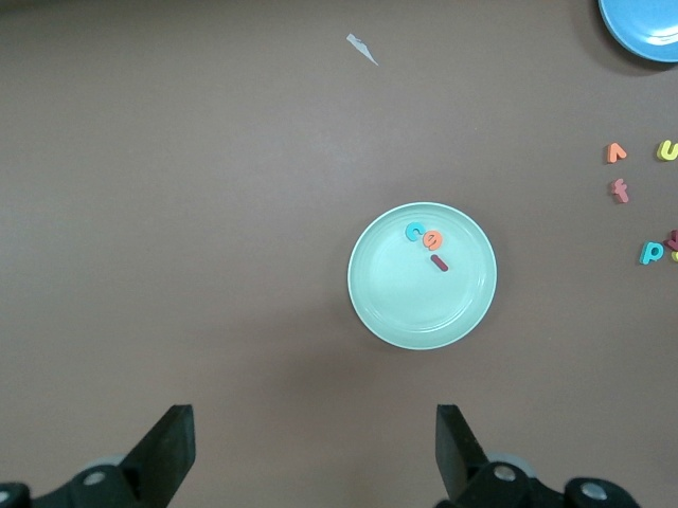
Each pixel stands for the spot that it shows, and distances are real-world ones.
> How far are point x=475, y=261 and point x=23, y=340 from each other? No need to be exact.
63 cm
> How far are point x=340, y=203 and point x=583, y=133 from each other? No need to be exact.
34 cm
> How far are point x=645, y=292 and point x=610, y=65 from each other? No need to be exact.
31 cm
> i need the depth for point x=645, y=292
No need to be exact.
57 cm
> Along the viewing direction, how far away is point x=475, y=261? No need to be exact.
55 cm
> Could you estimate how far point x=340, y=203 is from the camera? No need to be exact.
55 cm
